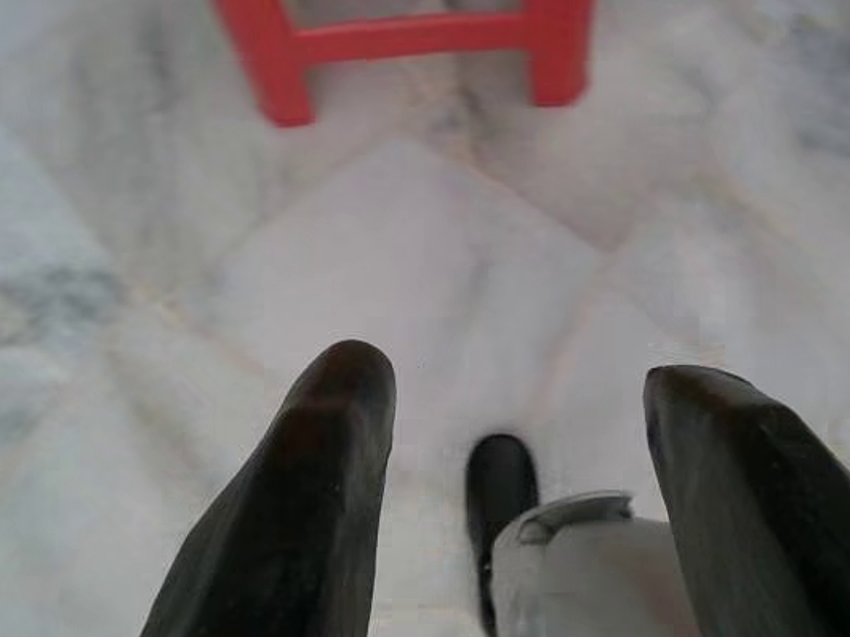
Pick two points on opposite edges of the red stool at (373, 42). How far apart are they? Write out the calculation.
Actual span ≈ 30.8 cm
Edges: (234, 42), (588, 42)
Span in pixels = 588 - 234 = 354 px
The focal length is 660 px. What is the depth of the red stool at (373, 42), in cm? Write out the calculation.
Depth = focal length × actual span / span in pixels = 660 × 30.8 / 354 = 57.4 cm
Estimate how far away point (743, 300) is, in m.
0.658
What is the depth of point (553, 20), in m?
0.545
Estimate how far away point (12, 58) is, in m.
0.721
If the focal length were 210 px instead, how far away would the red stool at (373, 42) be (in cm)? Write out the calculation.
Depth = focal length × actual span / span in pixels = 210 × 30.8 / 354 = 18.3 cm
